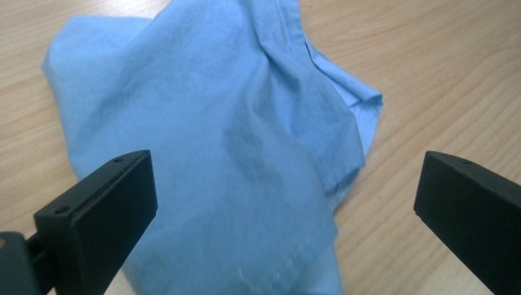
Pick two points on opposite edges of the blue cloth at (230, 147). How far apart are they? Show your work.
Real span: about 19.0 cm
Edge pixels: (68, 147), (369, 147)
Apparent span = 369 - 68 = 301 px
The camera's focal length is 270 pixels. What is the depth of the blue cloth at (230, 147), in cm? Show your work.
Depth = focal length * real span / apparent span = 270 * 19.0 / 301 = 17.0 cm
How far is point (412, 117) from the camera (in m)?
0.210
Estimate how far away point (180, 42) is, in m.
0.185
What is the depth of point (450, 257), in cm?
16.0
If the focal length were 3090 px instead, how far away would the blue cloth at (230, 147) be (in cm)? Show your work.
Depth = focal length * real span / apparent span = 3090 * 19.0 / 301 = 195.0 cm
